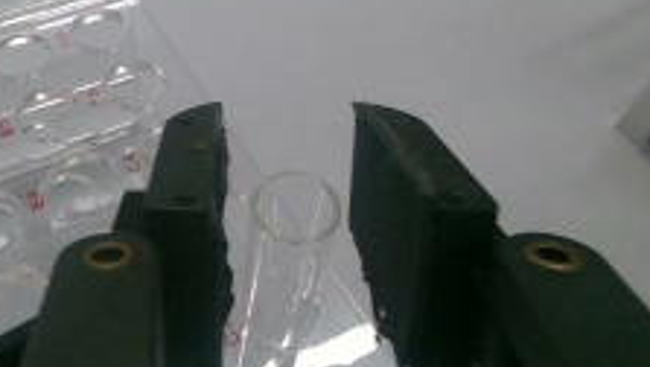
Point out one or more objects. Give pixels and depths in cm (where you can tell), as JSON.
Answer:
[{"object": "uncapped clear tube", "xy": [292, 237]}, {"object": "rack", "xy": [1, 77], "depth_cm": 15.6}]

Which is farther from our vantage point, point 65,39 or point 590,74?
point 590,74

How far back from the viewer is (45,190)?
0.14 m

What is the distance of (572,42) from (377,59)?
0.325 ft

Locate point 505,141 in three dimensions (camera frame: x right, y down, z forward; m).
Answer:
(0.072, -0.018, 0.273)

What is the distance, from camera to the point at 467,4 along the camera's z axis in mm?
325

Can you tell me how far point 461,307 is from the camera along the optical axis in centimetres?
8.4

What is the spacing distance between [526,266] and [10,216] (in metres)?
0.11

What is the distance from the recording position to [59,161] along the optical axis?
0.14 metres

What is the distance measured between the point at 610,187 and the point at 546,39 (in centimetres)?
8.7

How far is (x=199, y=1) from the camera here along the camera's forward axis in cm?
29.3

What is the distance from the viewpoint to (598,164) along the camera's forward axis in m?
0.27

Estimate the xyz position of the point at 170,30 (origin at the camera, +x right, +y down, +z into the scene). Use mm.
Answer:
(-70, -70, 277)

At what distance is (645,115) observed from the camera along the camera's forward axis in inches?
10.80

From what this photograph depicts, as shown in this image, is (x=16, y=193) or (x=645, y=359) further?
(x=16, y=193)

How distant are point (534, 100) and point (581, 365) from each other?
0.24 m

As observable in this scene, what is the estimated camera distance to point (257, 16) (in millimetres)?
293

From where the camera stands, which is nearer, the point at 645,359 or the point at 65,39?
the point at 645,359
